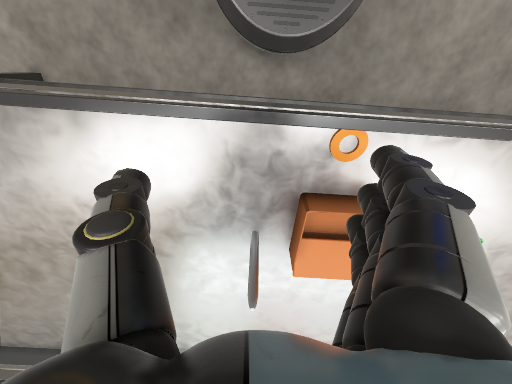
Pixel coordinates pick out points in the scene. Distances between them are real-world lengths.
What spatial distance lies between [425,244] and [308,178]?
0.375 m

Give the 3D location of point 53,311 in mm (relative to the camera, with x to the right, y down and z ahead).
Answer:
(-704, 415, 709)

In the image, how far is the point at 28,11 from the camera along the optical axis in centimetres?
95.0

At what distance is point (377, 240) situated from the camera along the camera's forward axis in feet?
0.338

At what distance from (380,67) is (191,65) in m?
0.966

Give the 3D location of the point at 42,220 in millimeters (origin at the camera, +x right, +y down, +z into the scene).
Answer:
(-519, 69, 496)

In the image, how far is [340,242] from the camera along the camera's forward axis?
1.495ft

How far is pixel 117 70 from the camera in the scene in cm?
106.7

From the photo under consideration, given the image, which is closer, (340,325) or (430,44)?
(340,325)

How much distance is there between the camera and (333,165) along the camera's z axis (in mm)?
407

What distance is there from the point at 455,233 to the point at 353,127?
11.92 inches

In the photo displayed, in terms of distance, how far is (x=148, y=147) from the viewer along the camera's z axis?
39.5 centimetres

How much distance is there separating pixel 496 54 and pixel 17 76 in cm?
232.7

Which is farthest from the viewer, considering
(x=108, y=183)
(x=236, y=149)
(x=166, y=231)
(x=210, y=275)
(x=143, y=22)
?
(x=143, y=22)

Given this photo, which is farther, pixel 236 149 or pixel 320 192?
pixel 320 192

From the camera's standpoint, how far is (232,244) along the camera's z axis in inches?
20.71

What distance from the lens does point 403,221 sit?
0.228ft

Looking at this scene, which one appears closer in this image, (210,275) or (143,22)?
(210,275)

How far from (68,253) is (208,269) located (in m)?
0.380

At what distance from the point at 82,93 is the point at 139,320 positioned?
43.9 centimetres

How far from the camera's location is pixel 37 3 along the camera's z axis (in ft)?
3.066

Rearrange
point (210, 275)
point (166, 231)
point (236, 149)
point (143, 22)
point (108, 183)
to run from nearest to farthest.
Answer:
point (108, 183) → point (236, 149) → point (166, 231) → point (210, 275) → point (143, 22)

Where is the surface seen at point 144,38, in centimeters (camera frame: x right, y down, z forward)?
(-54.4, -74.9, 99.5)
